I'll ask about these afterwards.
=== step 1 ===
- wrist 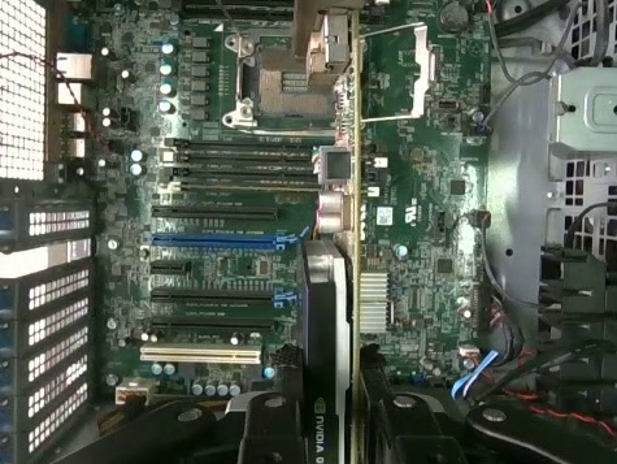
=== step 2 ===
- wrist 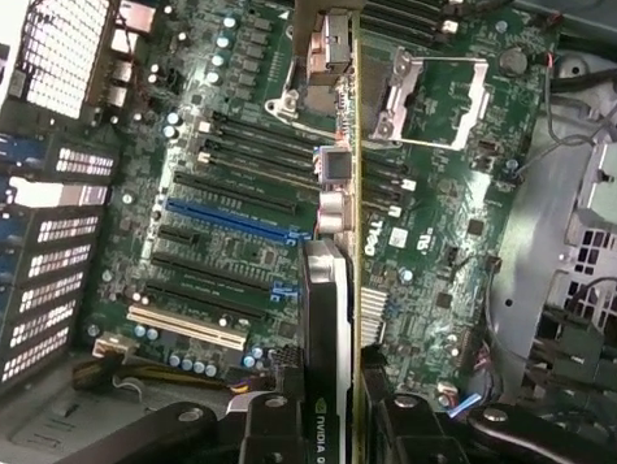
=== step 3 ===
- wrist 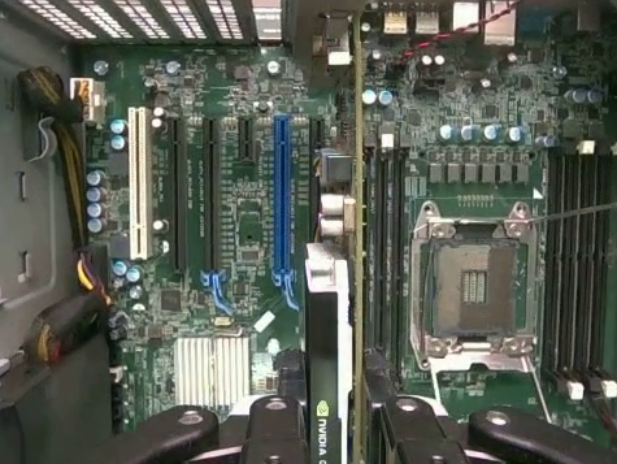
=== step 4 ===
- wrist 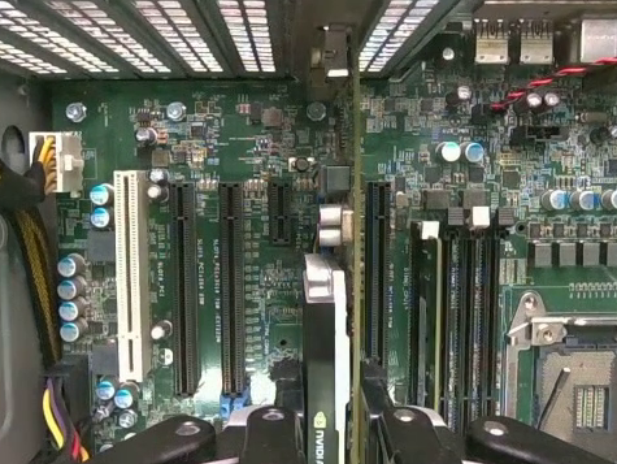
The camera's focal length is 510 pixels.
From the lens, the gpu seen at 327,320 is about 0.131 metres away.
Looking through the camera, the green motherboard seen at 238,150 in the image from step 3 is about 0.292 metres away.
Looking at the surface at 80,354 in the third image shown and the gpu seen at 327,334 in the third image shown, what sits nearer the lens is the gpu seen at 327,334 in the third image shown.
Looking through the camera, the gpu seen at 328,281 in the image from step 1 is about 0.139 metres away.
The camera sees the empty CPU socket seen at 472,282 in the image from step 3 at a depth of 0.313 metres.
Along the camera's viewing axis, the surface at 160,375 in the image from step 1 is 0.378 metres out.
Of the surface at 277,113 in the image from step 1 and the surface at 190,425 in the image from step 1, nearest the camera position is the surface at 190,425 in the image from step 1.
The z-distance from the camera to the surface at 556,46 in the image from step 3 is 0.301 metres.
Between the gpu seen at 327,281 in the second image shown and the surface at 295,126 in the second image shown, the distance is 0.246 metres.
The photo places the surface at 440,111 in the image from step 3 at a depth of 0.302 metres.
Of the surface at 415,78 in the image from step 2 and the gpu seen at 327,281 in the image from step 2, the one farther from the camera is the surface at 415,78 in the image from step 2.
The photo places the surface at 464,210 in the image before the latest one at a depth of 0.308 metres.
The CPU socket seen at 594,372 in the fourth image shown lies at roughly 0.226 metres from the camera.
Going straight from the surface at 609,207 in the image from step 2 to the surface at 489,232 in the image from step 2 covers 0.093 metres.
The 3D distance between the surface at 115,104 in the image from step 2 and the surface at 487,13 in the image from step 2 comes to 0.277 metres.
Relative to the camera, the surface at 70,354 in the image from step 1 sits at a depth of 0.337 metres.
